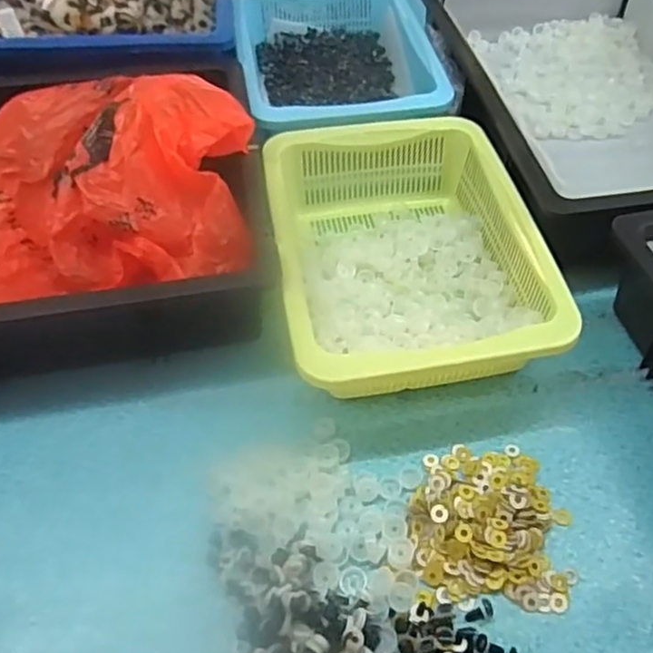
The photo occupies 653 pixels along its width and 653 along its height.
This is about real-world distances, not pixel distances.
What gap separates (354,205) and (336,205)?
0.019 meters

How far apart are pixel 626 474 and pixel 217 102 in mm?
438

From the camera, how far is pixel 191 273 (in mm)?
521

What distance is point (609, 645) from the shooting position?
41.1cm

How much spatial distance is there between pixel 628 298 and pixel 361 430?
0.251 m

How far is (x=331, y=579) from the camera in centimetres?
43.2

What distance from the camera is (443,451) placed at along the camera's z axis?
494mm

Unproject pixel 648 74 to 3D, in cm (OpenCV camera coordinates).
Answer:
(40.3, -31.5, 79.6)

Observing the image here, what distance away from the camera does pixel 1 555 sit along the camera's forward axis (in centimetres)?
45.5

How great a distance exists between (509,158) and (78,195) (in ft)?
1.199

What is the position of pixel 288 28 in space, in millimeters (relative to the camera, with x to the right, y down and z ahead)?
(-47, -380, 846)

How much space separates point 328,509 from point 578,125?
1.720 ft

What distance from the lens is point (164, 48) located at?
0.710 m

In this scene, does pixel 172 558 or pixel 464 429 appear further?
pixel 464 429

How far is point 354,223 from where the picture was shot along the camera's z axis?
645 millimetres

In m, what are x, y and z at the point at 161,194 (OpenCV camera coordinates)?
(-0.129, -0.105, 0.542)

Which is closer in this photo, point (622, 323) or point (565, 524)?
point (565, 524)

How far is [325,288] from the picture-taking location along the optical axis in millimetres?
565

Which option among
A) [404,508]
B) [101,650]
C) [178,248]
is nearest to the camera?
[101,650]

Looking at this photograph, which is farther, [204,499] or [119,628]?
[204,499]

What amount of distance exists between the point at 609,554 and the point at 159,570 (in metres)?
0.292

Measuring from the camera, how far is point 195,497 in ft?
1.552

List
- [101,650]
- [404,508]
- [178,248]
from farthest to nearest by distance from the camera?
[178,248] > [404,508] > [101,650]
